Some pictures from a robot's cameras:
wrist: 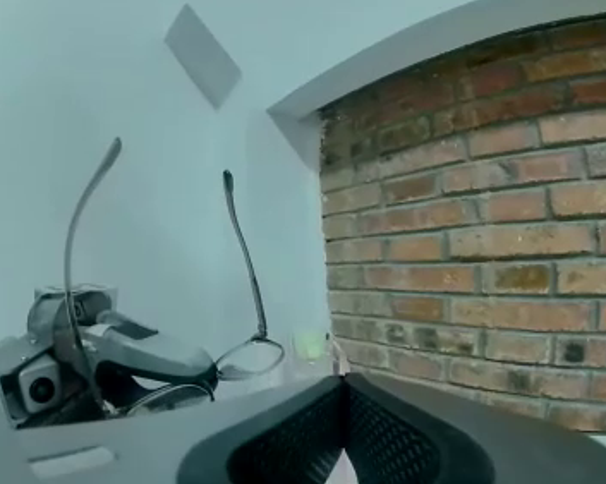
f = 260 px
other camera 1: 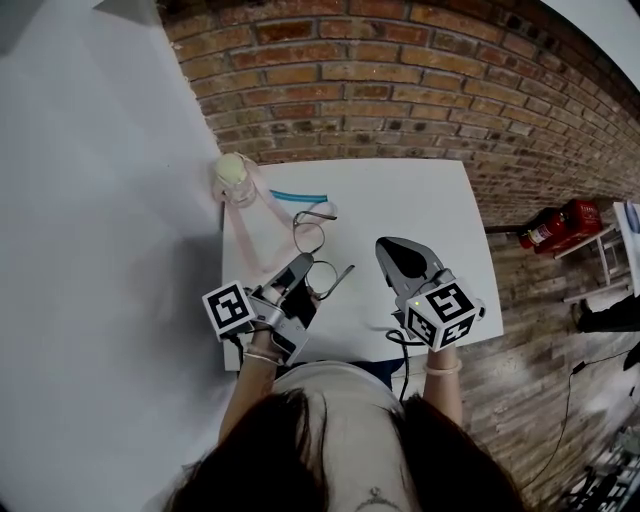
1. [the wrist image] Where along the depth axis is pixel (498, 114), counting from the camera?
0.339 m
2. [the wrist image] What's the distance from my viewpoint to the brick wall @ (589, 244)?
0.239 m
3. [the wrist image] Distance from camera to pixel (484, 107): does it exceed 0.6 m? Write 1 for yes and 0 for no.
0
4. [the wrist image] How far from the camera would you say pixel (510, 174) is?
0.331 m
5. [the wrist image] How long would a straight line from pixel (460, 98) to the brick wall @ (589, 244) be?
0.337 m
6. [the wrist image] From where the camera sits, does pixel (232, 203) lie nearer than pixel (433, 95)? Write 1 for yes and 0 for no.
0
